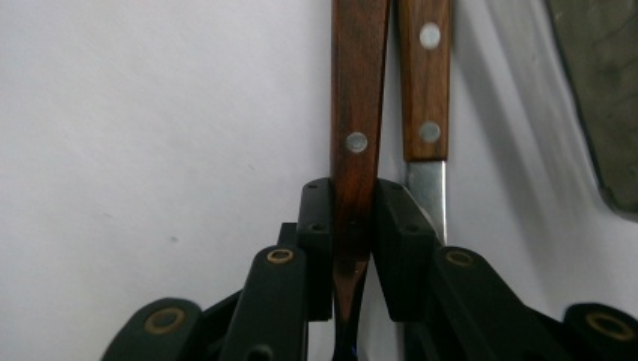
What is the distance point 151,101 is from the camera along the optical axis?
10.4 cm

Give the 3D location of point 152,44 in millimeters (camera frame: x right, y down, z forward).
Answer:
(-52, -43, 102)

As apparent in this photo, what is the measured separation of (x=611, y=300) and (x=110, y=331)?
0.576 feet

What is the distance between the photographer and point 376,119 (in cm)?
8.0

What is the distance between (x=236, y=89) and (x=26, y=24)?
0.069 metres

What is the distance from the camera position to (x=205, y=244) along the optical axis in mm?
111

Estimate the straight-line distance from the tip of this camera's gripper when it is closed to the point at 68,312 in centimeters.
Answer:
10.5

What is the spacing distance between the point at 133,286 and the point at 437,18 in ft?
0.429

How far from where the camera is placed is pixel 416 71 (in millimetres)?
95

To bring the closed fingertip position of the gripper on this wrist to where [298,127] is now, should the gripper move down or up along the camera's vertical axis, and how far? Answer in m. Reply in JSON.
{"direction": "up", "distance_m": 0.024}

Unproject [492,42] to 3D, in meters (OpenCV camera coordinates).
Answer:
(0.054, -0.043, 0.101)

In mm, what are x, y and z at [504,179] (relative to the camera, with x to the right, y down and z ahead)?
(61, 0, 106)

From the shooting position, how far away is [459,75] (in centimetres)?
10.3

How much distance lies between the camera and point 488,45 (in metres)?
0.101

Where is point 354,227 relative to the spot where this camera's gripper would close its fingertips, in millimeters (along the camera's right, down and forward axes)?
(1, 6, -25)

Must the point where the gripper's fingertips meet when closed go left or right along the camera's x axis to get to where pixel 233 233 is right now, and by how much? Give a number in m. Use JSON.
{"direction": "left", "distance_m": 0.037}

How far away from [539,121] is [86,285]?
0.162 meters

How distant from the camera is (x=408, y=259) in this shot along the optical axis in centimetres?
7.0

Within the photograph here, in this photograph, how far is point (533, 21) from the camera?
100 millimetres

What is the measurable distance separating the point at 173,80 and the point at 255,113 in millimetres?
28

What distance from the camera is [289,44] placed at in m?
0.101
